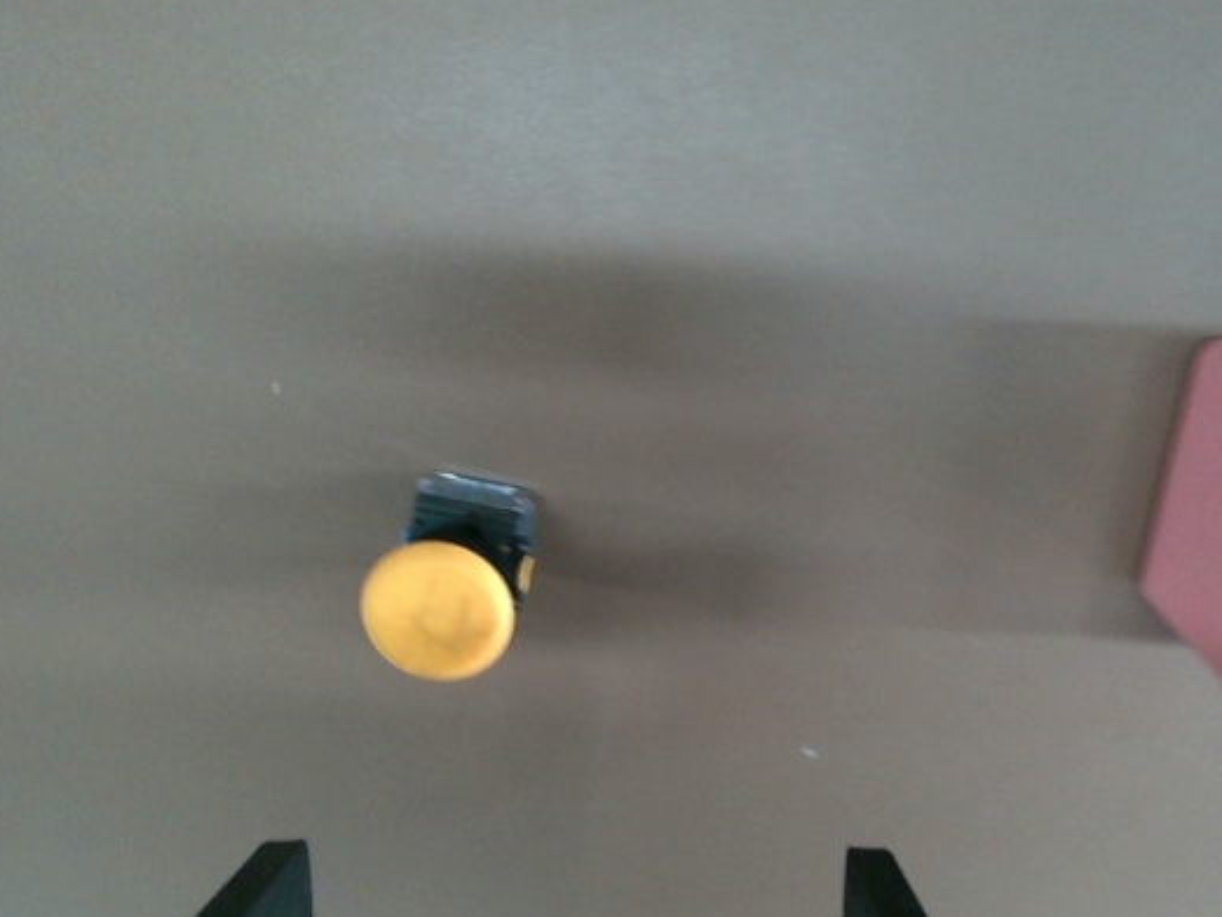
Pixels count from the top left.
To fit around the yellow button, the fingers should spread 3.9 centimetres.
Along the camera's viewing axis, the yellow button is 23.5 centimetres out.
